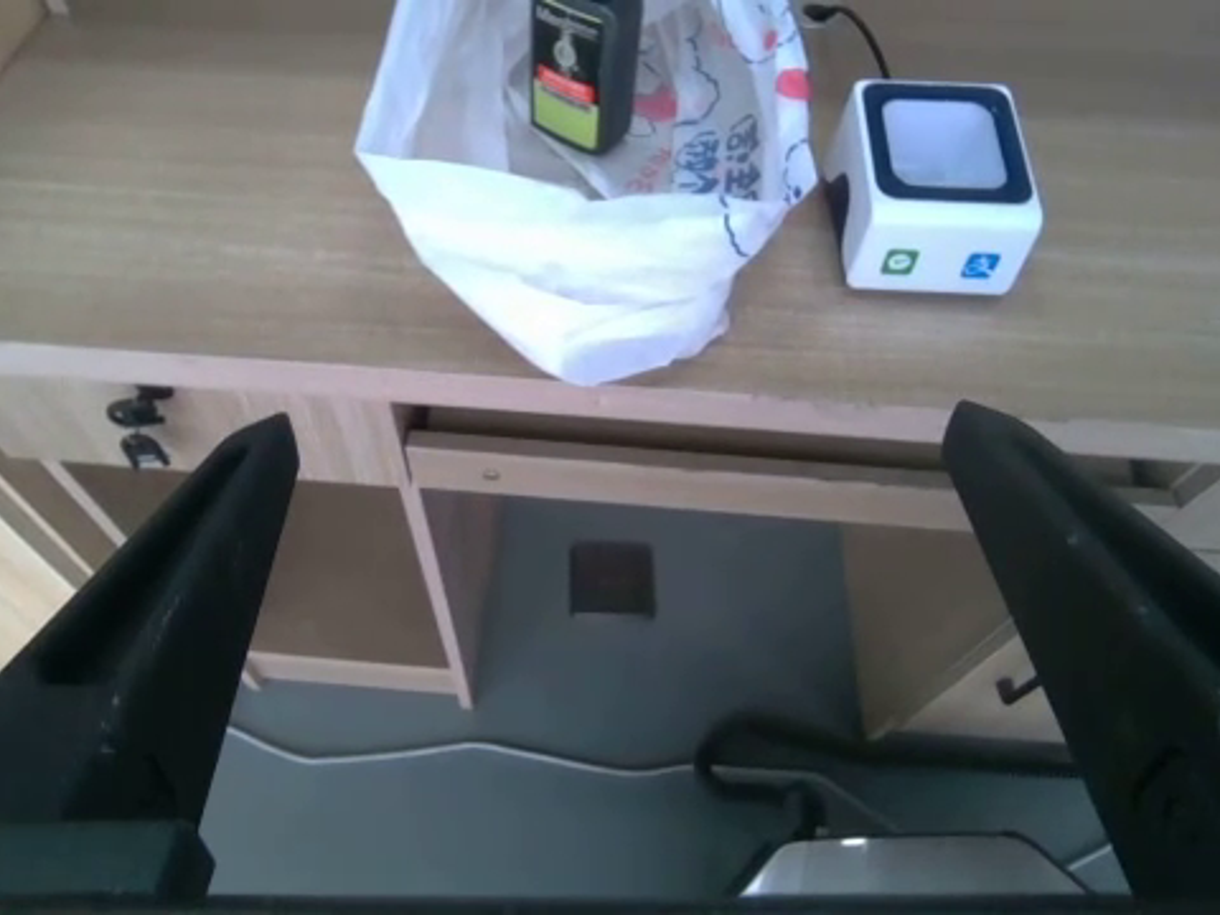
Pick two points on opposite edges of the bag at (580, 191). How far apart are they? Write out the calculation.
Actual size ≈ 21.1 cm
Opposite edges: (379, 191), (806, 191)
Apparent size = 806 − 379 = 427 px
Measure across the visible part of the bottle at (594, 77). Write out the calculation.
Actual size ≈ 6.2 cm
Opposite edges: (532, 77), (634, 77)
Apparent size = 634 − 532 = 102 px
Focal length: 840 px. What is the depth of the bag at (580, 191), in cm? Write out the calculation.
Depth = focal length × actual size / apparent size = 840 × 21.1 / 427 = 41.5 cm
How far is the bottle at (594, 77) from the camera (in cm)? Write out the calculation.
Depth = focal length × actual size / apparent size = 840 × 6.2 / 102 = 51.1 cm
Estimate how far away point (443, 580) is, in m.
0.729
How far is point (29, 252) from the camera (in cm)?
47.6
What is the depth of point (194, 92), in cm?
56.1
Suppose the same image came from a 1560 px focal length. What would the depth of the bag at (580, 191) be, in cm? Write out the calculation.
Depth = focal length × actual size / apparent size = 1560 × 21.1 / 427 = 77.1 cm
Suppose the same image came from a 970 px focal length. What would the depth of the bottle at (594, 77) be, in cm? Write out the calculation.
Depth = focal length × actual size / apparent size = 970 × 6.2 / 102 = 59.0 cm
